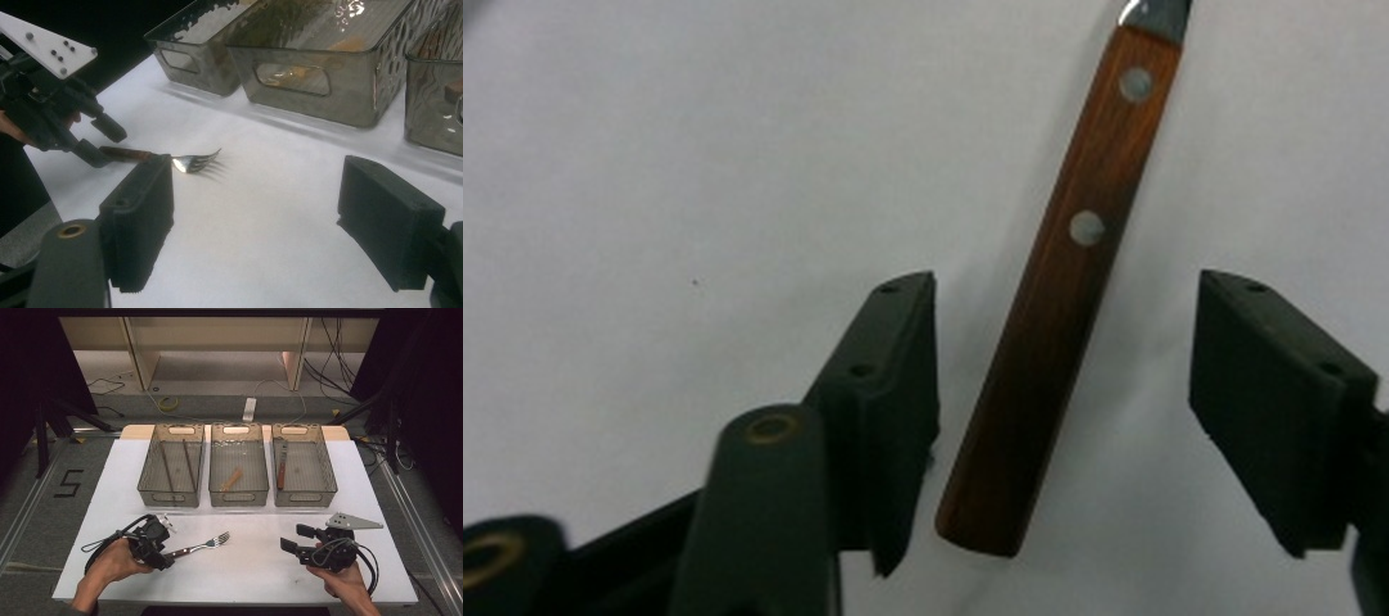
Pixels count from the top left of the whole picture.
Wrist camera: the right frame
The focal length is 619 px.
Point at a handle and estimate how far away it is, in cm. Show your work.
Position in the image: (1060, 287)
Opposite edges: (1042, 228), (1113, 251)
Apparent size = √((1113 - 1042)² + (251 - 228)²) = 75 px
Actual size ≈ 1.4 cm
Depth = focal length × actual size / apparent size = 619 × 1.4 / 75 = 11.6 cm
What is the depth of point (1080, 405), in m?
0.12
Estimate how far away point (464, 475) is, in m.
0.11
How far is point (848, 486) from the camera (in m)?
0.07
